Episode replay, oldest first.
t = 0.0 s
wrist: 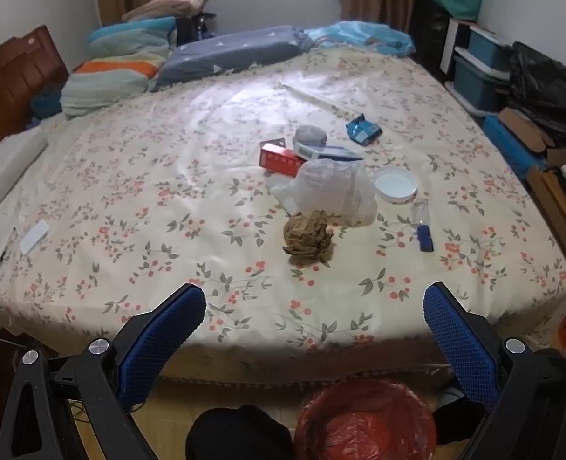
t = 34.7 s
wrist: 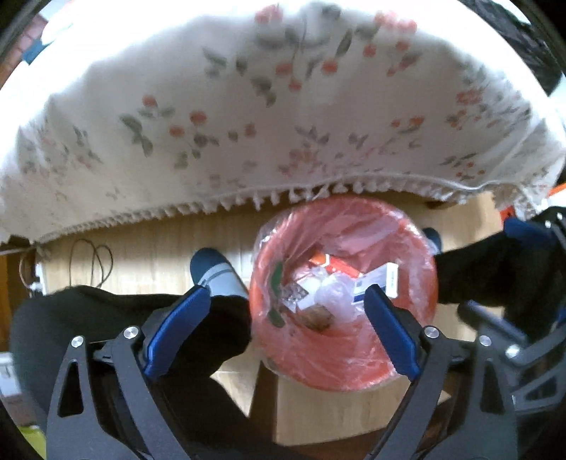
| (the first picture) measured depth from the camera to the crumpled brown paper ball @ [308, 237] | 41 cm |
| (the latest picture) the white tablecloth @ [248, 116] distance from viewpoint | 14 cm |
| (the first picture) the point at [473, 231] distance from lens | 43 cm |
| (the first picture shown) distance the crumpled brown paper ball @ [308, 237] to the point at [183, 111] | 68 cm |
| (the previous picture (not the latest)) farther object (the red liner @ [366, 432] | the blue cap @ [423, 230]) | the red liner |
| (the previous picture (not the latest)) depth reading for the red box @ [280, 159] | 53 cm |
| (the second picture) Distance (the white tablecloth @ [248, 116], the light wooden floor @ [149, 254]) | 60 cm |
